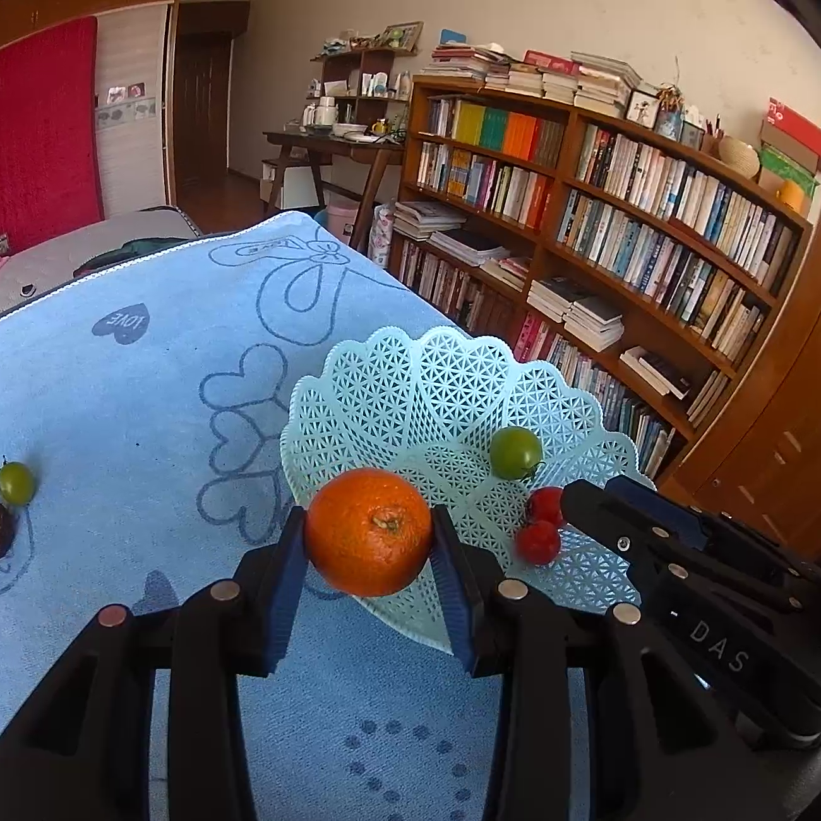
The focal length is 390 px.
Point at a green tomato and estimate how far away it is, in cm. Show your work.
Pixel: (515, 448)
Edges: (515, 426), (515, 480)
Apparent size = 480 − 426 = 54 px
True size ≈ 3.4 cm
Depth = focal length × true size / apparent size = 390 × 3.4 / 54 = 24.6 cm
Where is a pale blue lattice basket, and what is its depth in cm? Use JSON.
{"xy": [416, 408], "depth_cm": 26.3}
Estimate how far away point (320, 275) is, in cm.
40.1
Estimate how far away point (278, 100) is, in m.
2.725
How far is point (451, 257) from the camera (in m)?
1.587
